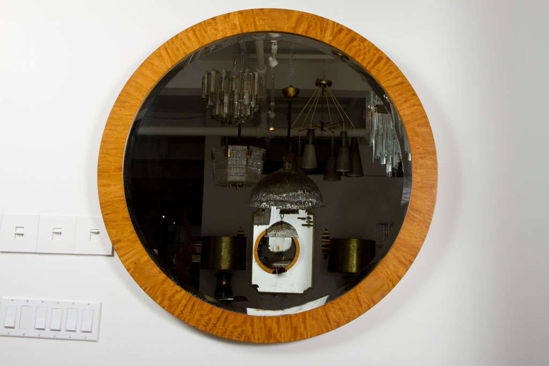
- distance camera to the white light switch plate at (56, 234): 5.9 ft
